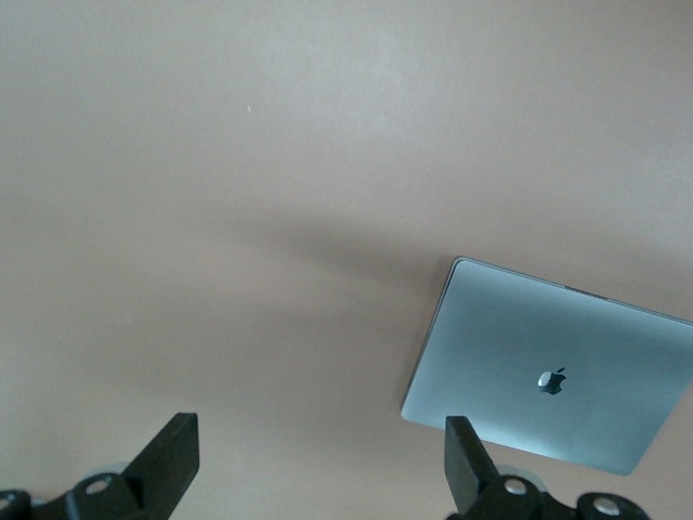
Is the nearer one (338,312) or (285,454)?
(338,312)

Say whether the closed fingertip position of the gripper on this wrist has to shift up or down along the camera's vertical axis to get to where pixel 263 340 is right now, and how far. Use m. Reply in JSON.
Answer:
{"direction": "down", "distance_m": 0.027}

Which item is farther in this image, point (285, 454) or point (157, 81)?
point (285, 454)

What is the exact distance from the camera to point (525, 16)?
39.7cm

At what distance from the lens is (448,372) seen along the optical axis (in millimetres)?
494

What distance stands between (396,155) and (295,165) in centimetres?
10.7

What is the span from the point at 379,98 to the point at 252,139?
13.6cm

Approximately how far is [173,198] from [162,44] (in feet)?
0.498

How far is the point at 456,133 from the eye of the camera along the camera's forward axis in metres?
0.427

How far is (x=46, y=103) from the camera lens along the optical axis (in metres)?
0.429

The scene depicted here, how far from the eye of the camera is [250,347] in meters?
0.497

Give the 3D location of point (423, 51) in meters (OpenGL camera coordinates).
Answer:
(0.072, 0.208, -0.408)

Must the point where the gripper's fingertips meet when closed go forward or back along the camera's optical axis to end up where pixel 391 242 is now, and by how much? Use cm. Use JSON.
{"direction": "forward", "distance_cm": 29.5}

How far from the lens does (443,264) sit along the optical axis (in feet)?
1.526

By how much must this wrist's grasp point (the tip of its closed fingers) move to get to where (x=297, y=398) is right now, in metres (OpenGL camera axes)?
(-0.054, -0.101, -0.349)

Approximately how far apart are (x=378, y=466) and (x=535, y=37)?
0.517 meters

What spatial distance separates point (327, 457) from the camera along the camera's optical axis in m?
0.534

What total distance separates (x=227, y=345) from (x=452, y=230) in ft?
0.953

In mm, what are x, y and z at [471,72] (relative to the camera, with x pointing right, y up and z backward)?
(120, 190, -411)

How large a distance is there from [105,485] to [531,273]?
1.473 ft

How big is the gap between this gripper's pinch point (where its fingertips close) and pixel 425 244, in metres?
0.320

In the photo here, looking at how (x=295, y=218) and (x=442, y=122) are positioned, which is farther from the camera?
(x=295, y=218)

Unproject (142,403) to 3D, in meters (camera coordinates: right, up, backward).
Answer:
(-0.260, -0.174, -0.522)

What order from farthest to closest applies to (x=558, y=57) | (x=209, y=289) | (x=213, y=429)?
1. (x=213, y=429)
2. (x=209, y=289)
3. (x=558, y=57)

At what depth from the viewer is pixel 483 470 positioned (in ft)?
0.375

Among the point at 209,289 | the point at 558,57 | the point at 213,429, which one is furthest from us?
the point at 213,429

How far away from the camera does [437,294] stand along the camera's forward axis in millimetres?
474
